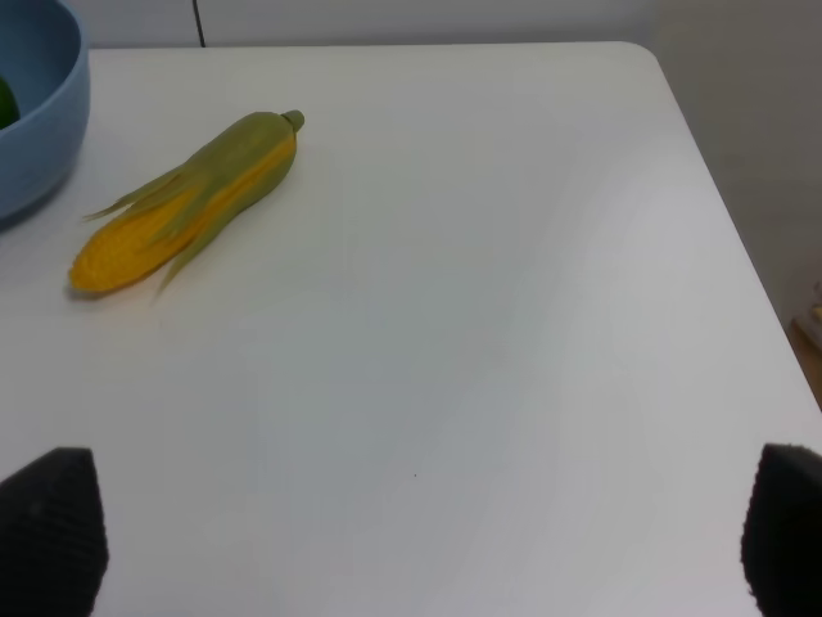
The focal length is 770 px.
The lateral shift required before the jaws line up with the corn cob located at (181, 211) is 139 millimeters to the left.
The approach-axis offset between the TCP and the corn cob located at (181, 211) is 356 millimeters.
